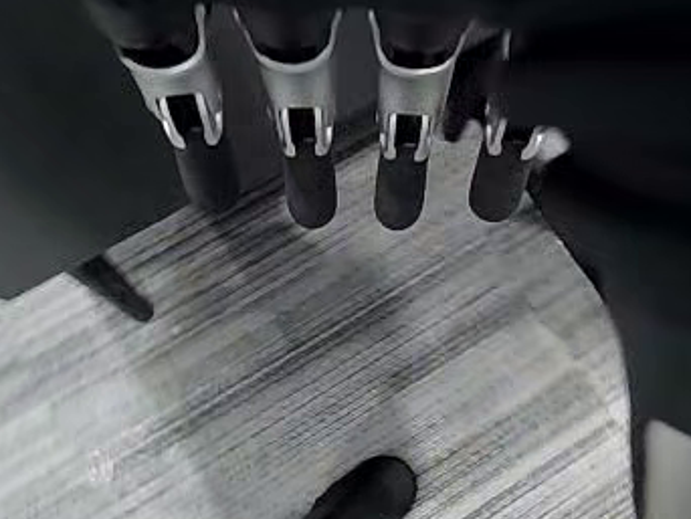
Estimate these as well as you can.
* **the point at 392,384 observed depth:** 65 cm
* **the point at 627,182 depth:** 6 cm
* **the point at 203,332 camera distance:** 66 cm
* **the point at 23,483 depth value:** 61 cm
